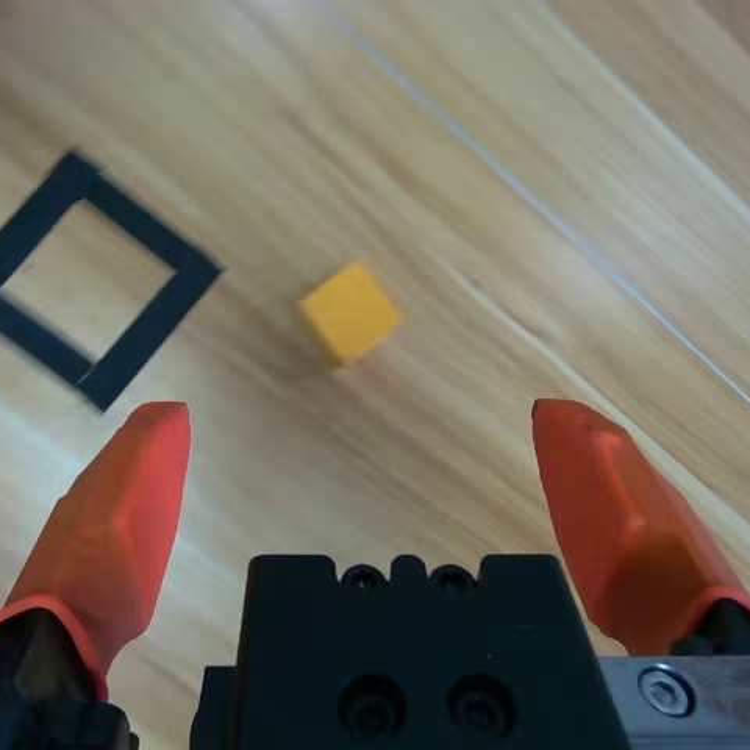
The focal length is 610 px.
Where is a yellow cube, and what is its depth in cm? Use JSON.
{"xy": [349, 311], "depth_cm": 31.5}
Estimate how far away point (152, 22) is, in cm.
33.6
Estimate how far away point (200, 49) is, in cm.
34.0
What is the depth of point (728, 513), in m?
0.40
